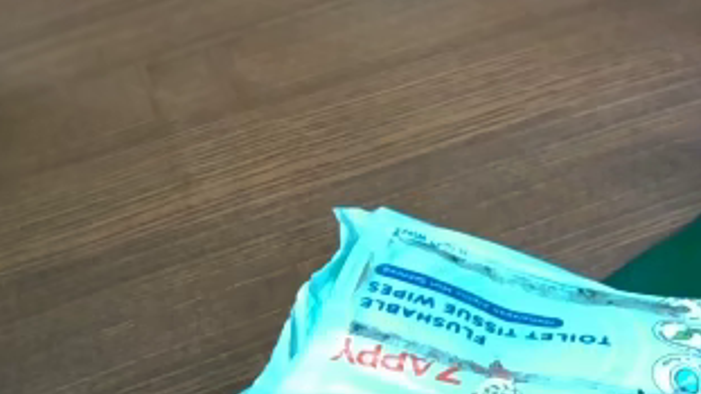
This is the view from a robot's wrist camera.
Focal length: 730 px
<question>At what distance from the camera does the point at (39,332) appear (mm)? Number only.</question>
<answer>228</answer>
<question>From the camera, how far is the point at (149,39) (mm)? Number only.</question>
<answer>339</answer>
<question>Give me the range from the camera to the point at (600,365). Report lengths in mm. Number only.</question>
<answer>183</answer>
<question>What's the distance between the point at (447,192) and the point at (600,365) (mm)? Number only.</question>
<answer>101</answer>
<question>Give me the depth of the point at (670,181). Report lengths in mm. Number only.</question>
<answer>276</answer>
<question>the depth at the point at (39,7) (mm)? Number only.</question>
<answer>359</answer>
